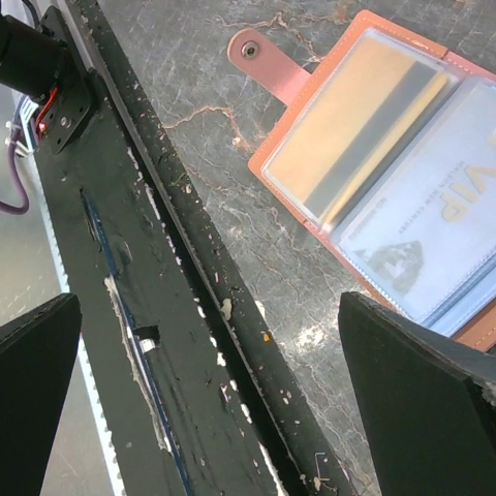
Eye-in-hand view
1. is it lined up with the gold card at (355, 124) within 30 mm or not
Format: JSON
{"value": false}
2. Is the pale VIP card at (479, 195) beyond where the jaws end up after a 20 mm advance along their pointing direction? Format: JSON
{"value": true}
3. how far do the fingers have to go forward to get to the gold card at (355, 124)
Report lengths in millimeters. Format: JSON
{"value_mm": 107}
